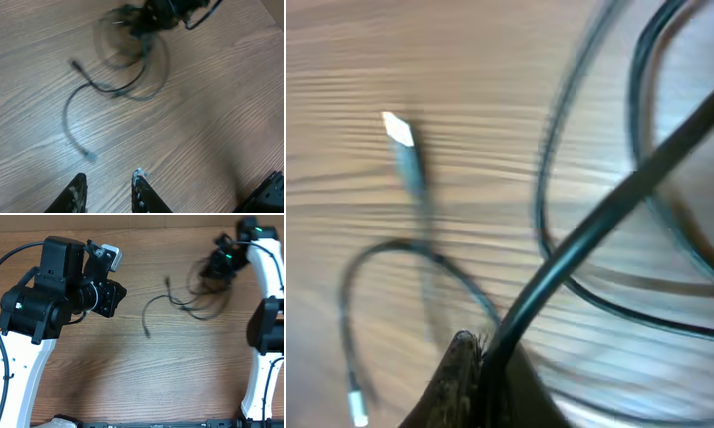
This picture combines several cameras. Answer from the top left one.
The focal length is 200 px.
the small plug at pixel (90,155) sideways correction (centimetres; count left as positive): 4.7
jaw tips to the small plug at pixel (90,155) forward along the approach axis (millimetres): 279
